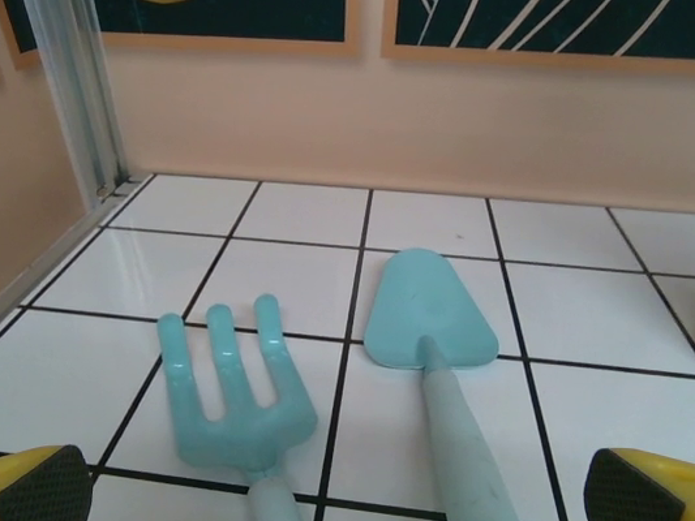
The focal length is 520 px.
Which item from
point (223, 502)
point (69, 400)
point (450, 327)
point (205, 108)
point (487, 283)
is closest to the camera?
point (223, 502)

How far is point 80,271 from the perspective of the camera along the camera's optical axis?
0.34m

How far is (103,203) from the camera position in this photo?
0.44 meters

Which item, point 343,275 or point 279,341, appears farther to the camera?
point 343,275

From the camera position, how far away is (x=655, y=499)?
7.5 cm

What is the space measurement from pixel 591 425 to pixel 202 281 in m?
0.24

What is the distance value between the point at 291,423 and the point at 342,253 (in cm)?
15.8

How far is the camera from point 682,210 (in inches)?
18.71

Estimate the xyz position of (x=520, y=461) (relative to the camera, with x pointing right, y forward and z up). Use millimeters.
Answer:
(78, 231, -91)

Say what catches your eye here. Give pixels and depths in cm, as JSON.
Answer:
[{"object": "blue fork", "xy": [235, 392], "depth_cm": 25.3}]

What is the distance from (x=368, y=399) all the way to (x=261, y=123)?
307 millimetres

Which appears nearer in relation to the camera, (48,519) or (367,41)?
(48,519)

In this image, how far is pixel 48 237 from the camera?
0.42 meters

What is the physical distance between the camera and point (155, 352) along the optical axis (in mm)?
280

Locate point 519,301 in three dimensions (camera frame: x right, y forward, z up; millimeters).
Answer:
(110, 331, -26)

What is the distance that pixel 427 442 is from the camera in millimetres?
237

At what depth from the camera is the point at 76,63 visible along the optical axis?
0.44 m

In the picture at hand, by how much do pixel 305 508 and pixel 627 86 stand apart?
0.41 metres
